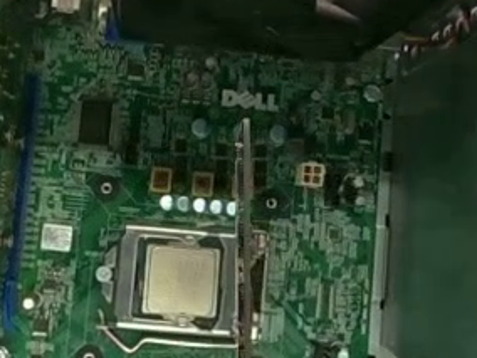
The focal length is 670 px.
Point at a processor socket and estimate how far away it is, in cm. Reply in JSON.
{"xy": [175, 273], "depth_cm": 29.2}
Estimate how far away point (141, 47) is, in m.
0.307
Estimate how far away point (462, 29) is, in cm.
25.1
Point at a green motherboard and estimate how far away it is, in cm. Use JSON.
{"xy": [29, 247], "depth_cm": 29.4}
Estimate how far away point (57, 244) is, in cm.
29.5
